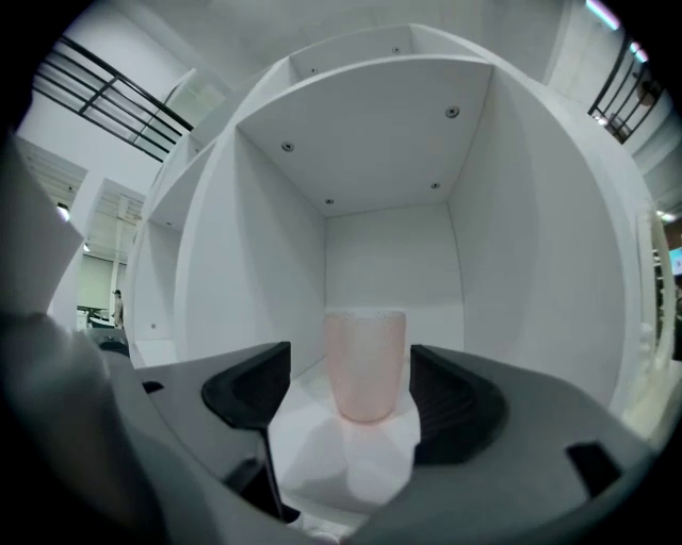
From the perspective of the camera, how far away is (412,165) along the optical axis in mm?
187

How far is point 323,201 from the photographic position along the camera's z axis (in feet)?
0.905

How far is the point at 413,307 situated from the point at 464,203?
183 millimetres

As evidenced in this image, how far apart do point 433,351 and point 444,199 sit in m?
0.280

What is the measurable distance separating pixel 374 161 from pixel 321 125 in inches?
3.25

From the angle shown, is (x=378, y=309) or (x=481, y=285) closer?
(x=481, y=285)

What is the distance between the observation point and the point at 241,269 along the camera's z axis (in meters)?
0.138

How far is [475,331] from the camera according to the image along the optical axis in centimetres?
18.6

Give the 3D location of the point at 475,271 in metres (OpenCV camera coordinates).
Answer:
(0.184, 0.003, 0.189)

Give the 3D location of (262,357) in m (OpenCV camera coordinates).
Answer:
(-0.037, 0.039, 0.063)

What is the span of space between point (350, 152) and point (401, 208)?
154 millimetres

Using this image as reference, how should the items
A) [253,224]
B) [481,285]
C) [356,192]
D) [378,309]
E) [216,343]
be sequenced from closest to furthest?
[216,343] → [253,224] → [481,285] → [356,192] → [378,309]

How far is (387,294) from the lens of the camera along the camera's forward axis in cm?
27.6

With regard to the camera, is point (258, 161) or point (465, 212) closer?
point (258, 161)

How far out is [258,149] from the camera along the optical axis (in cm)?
15.1

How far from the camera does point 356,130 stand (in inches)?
5.56

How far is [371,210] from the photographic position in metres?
0.304

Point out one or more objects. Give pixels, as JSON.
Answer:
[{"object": "pale pink translucent plastic cup", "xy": [364, 357]}]
